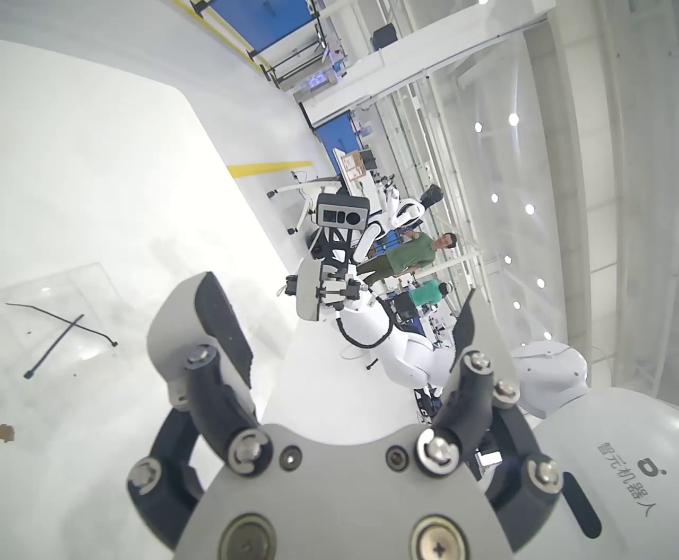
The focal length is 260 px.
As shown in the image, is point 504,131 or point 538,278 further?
point 538,278

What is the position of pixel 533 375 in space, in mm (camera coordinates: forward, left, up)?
(443, -339, -172)

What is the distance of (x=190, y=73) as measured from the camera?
6.067ft

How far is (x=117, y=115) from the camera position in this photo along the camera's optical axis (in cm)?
35.4

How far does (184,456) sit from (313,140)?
6003 mm

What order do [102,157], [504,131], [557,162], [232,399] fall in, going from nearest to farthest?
[232,399] → [102,157] → [557,162] → [504,131]

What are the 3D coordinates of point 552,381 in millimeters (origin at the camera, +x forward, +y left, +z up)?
(417, -354, -174)

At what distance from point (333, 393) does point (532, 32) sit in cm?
502.2

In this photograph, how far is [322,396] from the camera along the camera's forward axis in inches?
78.27

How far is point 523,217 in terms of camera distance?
15.130 feet

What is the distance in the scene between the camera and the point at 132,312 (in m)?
0.288

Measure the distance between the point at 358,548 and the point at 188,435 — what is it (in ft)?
0.198

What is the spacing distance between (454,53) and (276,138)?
271.4 cm

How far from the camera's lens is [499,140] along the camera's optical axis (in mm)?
4243

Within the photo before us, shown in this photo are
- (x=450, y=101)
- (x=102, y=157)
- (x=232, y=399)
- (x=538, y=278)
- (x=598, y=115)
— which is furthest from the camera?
(x=538, y=278)

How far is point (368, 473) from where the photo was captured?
5.7 centimetres

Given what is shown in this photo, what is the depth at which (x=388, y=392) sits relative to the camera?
3.573 metres

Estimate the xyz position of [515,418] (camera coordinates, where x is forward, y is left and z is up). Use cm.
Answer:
(7.5, -5.2, -4.3)

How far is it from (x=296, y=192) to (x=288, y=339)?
288.4 centimetres

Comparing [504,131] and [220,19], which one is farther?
[504,131]

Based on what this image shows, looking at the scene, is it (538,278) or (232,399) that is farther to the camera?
(538,278)

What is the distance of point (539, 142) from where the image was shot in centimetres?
382.0

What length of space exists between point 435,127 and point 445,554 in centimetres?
585.6
